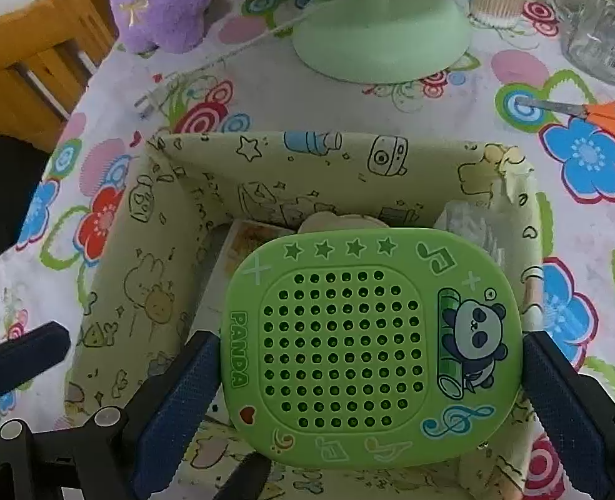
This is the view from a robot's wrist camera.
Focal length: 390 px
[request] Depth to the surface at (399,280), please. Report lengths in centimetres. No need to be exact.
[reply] ~11 centimetres.
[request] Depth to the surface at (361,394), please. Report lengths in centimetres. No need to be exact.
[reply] ~10 centimetres.
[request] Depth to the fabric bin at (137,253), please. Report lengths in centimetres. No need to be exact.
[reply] ~19 centimetres.
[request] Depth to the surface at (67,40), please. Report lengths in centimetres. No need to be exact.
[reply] ~46 centimetres.
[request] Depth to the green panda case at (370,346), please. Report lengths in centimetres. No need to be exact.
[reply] ~11 centimetres.
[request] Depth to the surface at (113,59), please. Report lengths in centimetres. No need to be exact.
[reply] ~41 centimetres.
